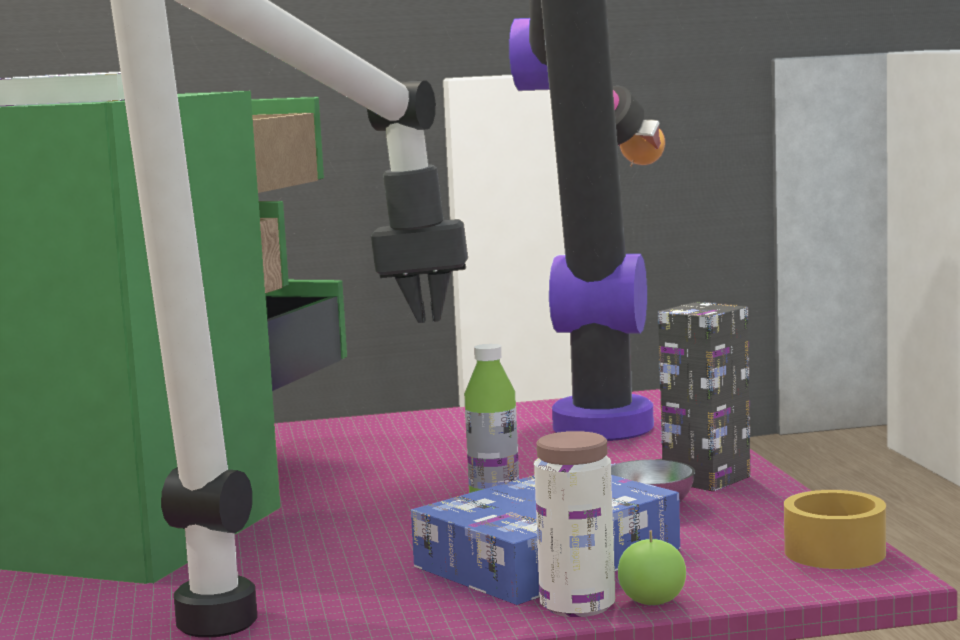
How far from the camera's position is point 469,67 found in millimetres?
3988

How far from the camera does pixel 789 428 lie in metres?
4.379

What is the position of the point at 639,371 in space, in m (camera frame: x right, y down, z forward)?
(0.438, 0.142, 4.252)

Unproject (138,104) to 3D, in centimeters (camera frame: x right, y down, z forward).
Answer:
(-27.3, -17.2, 123.8)

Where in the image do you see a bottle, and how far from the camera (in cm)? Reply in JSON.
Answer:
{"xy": [490, 422], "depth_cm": 167.6}

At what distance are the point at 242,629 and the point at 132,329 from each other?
301 mm

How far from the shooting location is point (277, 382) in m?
1.740

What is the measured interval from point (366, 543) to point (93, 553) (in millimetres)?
269

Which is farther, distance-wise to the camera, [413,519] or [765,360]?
[765,360]

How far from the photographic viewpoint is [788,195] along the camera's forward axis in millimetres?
4266

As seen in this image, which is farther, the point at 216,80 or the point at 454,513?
the point at 216,80

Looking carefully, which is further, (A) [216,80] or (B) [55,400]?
(A) [216,80]

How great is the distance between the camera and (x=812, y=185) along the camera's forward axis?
14.022ft

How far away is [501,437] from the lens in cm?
168.1

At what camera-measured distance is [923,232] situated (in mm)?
3888

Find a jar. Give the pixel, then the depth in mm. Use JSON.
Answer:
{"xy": [574, 524], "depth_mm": 1322}

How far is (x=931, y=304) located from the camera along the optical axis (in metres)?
3.876

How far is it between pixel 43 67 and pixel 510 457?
2399mm

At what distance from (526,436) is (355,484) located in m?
0.276
